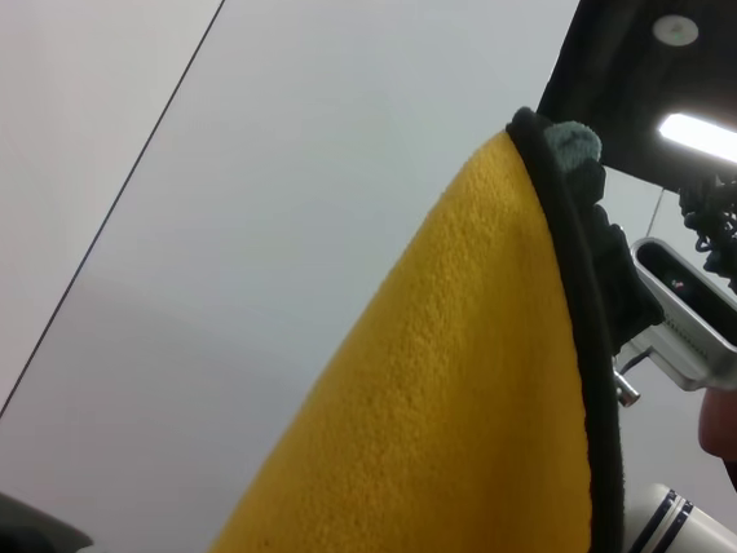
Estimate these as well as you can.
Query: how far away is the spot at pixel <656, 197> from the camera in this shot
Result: approx. 1.54 m
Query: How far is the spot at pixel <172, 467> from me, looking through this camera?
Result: approx. 0.78 m
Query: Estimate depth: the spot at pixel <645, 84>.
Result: approx. 4.12 m
